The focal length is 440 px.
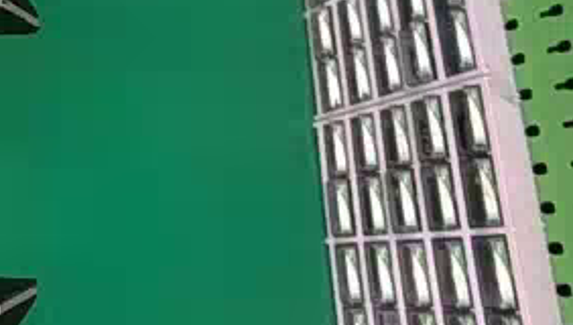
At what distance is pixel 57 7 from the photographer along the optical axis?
0.345 meters

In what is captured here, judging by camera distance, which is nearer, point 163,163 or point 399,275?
point 163,163

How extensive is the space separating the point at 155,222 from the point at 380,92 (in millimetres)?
330

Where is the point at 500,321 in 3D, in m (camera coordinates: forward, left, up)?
(0.468, -0.213, -0.160)

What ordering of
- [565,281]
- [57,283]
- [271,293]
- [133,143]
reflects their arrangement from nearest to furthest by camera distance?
[57,283] < [133,143] < [271,293] < [565,281]

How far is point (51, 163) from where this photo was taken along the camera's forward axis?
0.322 meters

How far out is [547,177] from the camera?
23.26 inches

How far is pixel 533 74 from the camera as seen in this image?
61.1 cm

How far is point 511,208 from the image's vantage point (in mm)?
482

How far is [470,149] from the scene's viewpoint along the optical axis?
1.621 ft

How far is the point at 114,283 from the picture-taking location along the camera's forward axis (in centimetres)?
35.5

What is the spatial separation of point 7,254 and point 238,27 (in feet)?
1.196

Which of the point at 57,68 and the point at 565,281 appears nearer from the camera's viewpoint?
the point at 57,68

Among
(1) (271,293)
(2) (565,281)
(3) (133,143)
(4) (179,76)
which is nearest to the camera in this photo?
(3) (133,143)

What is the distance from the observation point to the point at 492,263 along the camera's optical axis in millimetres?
478

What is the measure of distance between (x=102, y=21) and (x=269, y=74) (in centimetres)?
23.6

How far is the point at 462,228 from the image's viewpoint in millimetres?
497

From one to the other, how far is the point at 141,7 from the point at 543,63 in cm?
51.0

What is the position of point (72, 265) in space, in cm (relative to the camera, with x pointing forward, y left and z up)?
(32.6, 16.8, -8.1)

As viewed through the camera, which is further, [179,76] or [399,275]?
[399,275]

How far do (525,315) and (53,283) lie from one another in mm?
435

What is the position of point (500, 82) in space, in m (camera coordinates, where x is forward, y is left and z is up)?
(0.546, -0.250, 0.095)

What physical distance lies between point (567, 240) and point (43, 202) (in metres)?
0.587
